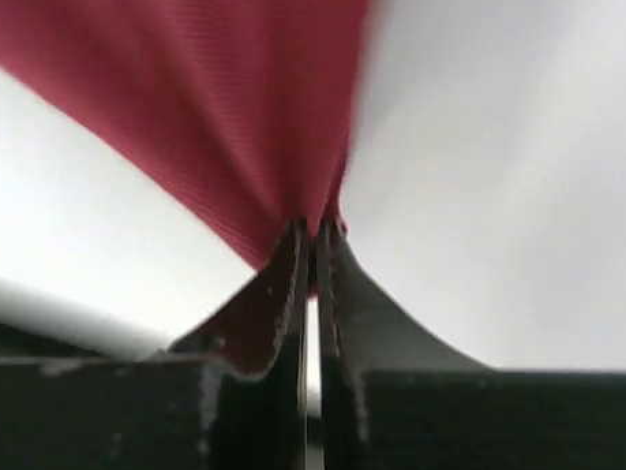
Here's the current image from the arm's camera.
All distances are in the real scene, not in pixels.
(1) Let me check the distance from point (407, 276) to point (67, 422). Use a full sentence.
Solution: The segment joining point (407, 276) and point (67, 422) has a length of 16.8 cm.
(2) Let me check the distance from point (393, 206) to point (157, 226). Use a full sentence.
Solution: The segment joining point (393, 206) and point (157, 226) has a length of 8.4 cm.
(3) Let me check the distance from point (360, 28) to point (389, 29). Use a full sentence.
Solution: The segment joining point (360, 28) and point (389, 29) has a length of 1.5 cm.
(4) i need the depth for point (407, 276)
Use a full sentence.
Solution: The camera is separated from point (407, 276) by 19.2 cm.
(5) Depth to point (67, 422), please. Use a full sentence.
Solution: The estimated depth of point (67, 422) from the camera is 3.2 cm.
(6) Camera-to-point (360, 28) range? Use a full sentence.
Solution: The distance between the lens and point (360, 28) is 14.4 cm.
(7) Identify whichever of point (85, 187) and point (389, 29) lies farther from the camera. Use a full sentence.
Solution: Of the pair point (85, 187) and point (389, 29), the one farther out is point (85, 187).
